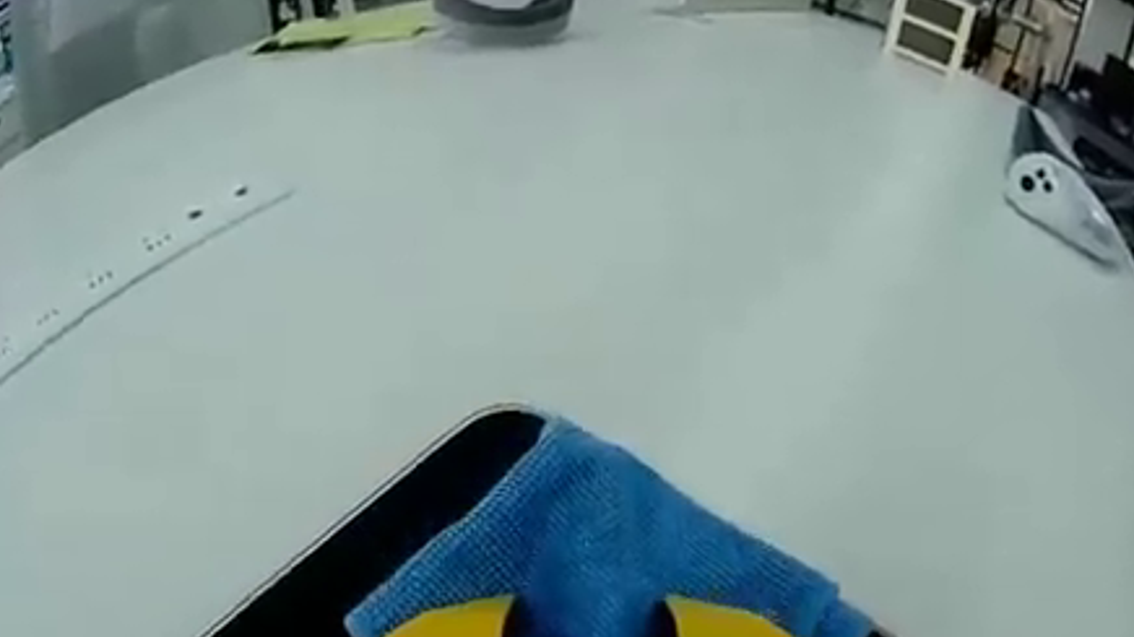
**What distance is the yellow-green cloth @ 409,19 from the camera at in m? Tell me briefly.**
0.681 m or so.

